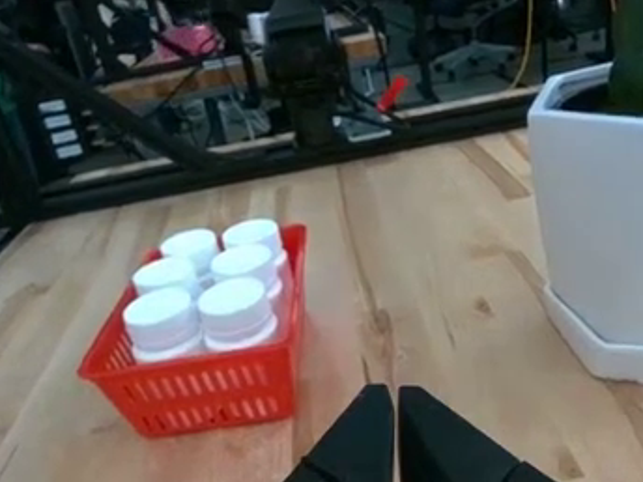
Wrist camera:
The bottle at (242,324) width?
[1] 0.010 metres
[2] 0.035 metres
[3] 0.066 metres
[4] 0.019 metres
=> 2
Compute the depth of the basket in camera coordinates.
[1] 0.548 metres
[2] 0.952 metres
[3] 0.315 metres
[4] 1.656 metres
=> 3
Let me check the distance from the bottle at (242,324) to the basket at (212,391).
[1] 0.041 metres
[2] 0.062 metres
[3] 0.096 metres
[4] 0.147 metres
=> 1
